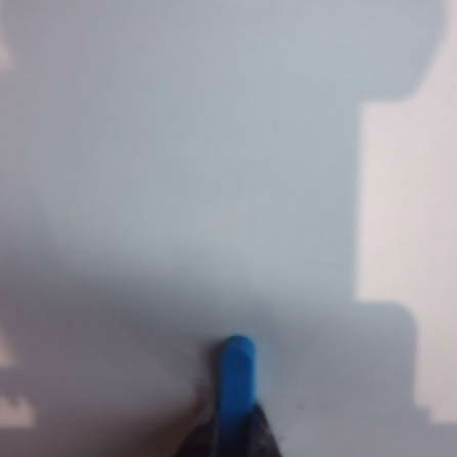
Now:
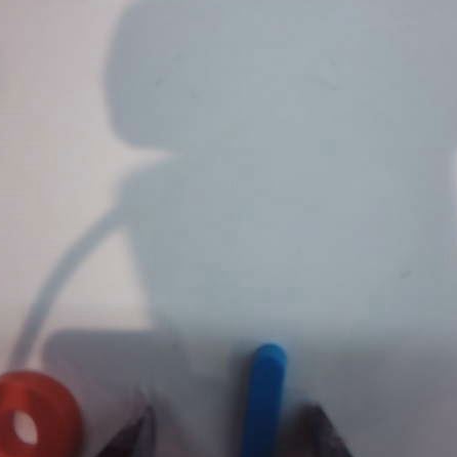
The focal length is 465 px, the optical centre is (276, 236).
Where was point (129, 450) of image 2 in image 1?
on the gripper
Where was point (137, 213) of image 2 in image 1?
out of view
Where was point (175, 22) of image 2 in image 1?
out of view
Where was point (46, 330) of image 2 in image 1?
out of view
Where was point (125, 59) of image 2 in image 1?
out of view
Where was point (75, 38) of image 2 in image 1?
out of view
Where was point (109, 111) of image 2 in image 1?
out of view
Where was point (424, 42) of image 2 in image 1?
out of view
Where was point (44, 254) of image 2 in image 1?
out of view
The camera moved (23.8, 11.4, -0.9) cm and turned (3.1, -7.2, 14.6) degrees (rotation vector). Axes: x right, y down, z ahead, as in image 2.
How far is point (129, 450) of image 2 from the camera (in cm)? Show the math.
In image 1: it moves with the camera, so can't triangulate
Estimated depth: about 8.1 cm
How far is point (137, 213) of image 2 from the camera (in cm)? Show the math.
In image 1: out of view, so can't triangulate
Estimated depth: about 9.7 cm
